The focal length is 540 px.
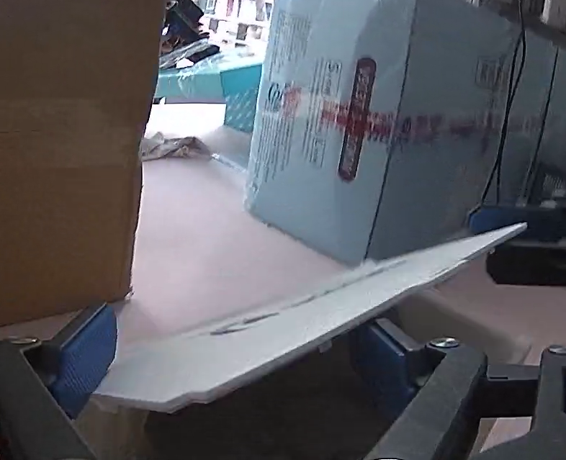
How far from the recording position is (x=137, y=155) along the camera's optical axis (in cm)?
36.3

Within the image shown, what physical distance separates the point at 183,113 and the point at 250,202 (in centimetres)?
51.2

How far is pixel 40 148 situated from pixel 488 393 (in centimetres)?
29.6

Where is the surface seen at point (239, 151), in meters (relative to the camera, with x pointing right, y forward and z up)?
(-0.071, 0.875, 0.128)

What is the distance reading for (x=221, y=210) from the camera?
0.637m

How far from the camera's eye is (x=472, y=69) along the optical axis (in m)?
0.572

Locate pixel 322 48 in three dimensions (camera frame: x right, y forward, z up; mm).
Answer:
(40, 499, 173)

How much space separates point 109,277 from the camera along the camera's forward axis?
0.394 m

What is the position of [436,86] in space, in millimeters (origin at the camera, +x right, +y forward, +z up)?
(156, 516, 141)

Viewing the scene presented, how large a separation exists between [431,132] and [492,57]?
164 millimetres

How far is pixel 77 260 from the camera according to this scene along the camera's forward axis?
36.5 centimetres

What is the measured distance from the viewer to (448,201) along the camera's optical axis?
0.641 m

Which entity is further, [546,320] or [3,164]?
[546,320]

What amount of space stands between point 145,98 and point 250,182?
0.278 m

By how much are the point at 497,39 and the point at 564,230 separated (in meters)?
0.416

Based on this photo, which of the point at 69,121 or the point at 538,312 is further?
the point at 538,312

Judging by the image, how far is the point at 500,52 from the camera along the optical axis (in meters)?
0.620

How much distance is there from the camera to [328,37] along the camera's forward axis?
1.614 ft

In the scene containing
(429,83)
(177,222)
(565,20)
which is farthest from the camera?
(565,20)

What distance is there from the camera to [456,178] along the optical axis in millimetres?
637

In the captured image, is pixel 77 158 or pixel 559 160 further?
pixel 559 160

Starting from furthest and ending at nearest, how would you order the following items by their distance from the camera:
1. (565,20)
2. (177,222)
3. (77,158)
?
1. (565,20)
2. (177,222)
3. (77,158)

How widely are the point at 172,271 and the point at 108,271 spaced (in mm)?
98
